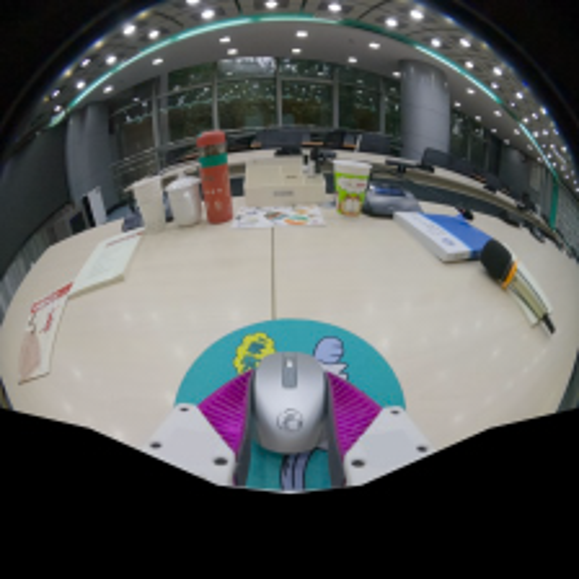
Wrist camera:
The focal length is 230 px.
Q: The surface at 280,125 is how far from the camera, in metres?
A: 4.020 metres.
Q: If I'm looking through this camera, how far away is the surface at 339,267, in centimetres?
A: Roughly 35.6 centimetres.
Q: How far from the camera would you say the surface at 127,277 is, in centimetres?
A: Close to 34.8 centimetres.
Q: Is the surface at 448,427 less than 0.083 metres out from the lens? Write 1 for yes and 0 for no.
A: 0
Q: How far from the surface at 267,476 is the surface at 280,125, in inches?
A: Roughly 212.7 inches in a straight line.
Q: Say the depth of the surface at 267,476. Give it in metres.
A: 0.131 metres or so.
